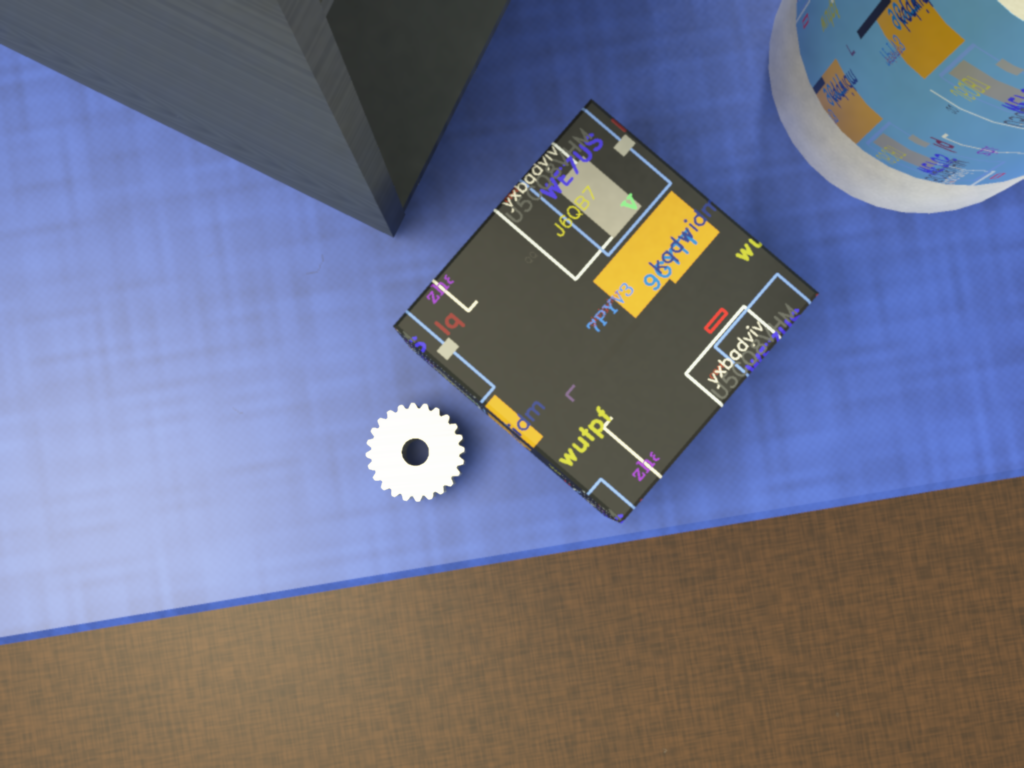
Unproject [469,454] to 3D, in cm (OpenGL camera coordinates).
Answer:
(-1.0, -1.7, -40.6)

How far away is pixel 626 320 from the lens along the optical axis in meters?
0.345

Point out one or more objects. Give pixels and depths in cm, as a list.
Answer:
- box (604, 312): 34.5 cm

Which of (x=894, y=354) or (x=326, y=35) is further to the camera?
(x=894, y=354)

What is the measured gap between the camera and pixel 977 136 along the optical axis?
0.323 meters

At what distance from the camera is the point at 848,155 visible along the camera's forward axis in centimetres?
38.1

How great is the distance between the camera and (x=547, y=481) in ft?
1.331

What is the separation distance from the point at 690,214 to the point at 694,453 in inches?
3.17

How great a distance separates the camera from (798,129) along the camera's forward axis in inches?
15.72

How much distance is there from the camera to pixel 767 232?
0.409 meters

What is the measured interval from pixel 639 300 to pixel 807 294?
0.035 meters

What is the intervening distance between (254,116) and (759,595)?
3.058 feet

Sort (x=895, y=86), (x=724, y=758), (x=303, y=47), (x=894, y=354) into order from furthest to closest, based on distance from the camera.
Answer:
(x=724, y=758)
(x=894, y=354)
(x=895, y=86)
(x=303, y=47)

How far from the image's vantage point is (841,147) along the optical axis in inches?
14.96

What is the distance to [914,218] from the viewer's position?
409 mm

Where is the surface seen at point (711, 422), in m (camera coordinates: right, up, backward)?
(0.049, -0.009, -0.407)

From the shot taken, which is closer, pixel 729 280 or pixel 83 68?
pixel 729 280

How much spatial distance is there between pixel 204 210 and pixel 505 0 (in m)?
0.091
